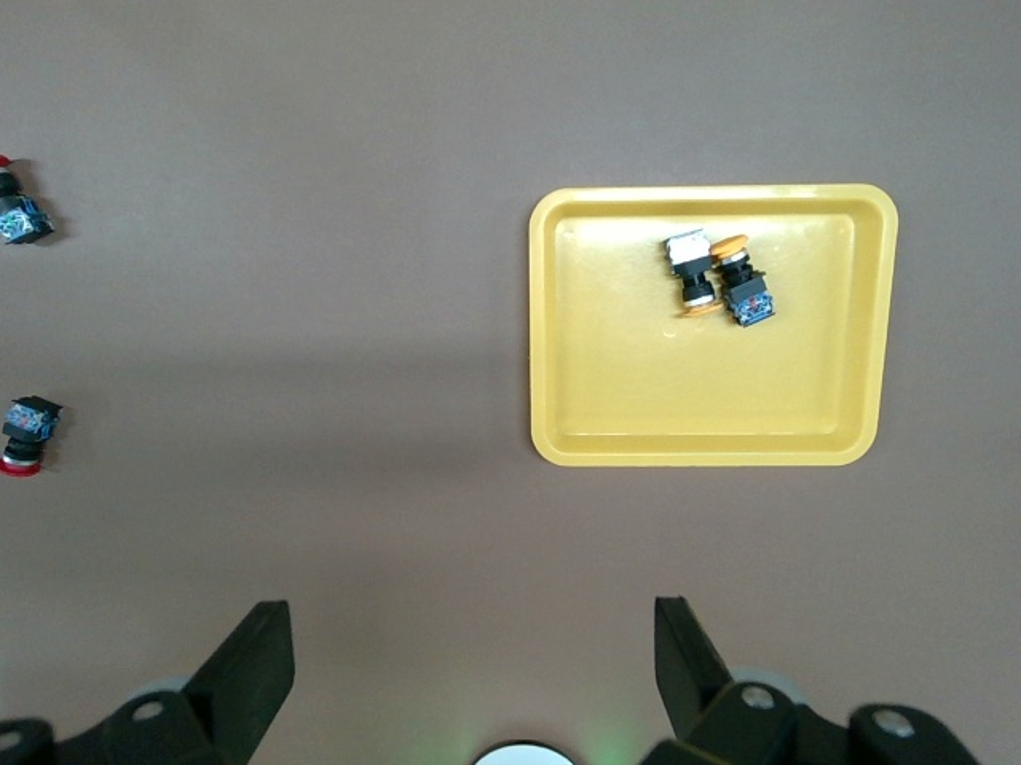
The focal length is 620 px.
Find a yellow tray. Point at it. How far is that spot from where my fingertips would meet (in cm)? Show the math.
Where the fingertips would meet: pixel (473, 609), depth ≈ 16.4 cm
Yellow tray: pixel (640, 383), depth ≈ 61.7 cm
Forward = object depth − fingertip depth = 61.7 − 16.4 = 45.3 cm
Right of the fingertips ≈ 13.7 cm
Down from the fingertips ≈ -6.2 cm
Straight-line distance = √(forward² + right² + down²) = √(45.3² + 13.7² + (-6.2)²) = 47.7 cm
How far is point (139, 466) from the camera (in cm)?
65.9
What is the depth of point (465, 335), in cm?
61.5
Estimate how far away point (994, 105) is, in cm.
55.0
